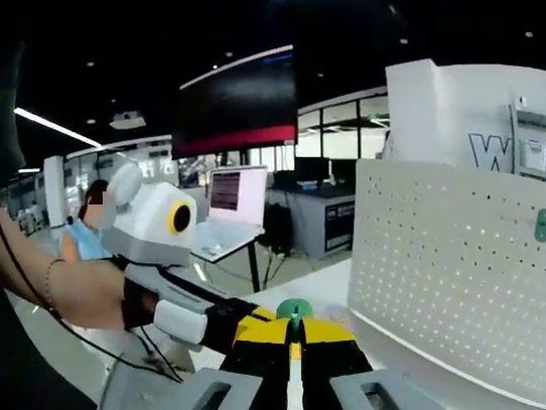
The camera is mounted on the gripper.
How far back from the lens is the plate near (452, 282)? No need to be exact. 9 inches, roughly.
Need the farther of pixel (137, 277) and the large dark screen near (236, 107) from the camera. The large dark screen near (236, 107), by depth.
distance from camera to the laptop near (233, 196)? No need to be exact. That's 35 inches.
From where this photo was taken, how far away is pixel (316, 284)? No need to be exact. Pixel (316, 284) sits about 24 inches away.
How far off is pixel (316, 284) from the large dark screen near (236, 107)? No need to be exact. I get 25 inches.
